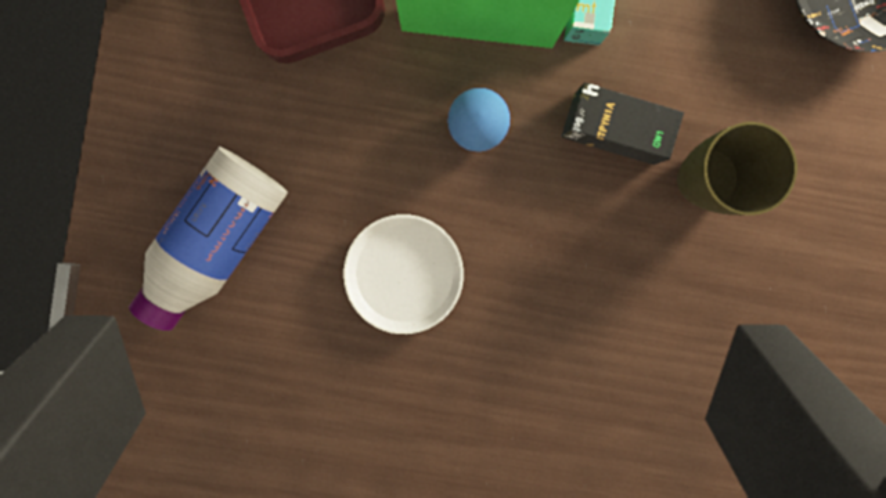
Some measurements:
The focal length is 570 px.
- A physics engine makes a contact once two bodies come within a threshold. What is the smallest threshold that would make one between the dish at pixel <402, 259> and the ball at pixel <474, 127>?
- 5.3 cm
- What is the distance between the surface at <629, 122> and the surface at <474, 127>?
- 9.9 cm
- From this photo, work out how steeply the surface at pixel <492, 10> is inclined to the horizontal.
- 90 degrees
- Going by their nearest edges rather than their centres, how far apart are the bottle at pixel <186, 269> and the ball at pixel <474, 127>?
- 11.3 cm
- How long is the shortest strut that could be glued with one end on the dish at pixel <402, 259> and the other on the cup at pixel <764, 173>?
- 15.0 cm
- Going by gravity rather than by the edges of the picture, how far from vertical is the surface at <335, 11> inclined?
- 90 degrees
